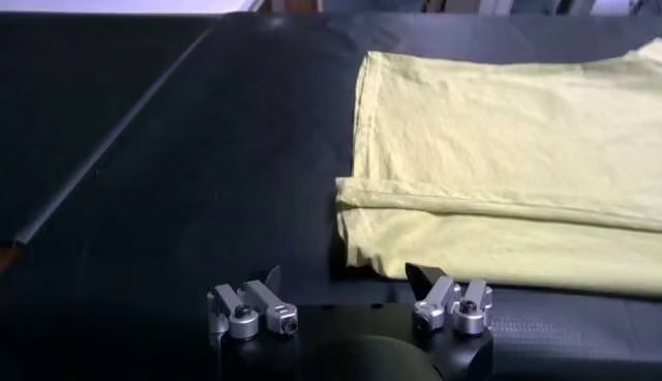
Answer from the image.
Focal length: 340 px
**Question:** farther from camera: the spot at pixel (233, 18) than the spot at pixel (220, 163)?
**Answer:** yes

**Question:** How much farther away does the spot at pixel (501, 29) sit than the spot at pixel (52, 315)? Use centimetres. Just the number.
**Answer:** 31.0

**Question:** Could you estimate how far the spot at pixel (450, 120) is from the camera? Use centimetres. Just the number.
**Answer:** 38.2

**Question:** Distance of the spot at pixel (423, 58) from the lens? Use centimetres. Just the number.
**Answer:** 48.8

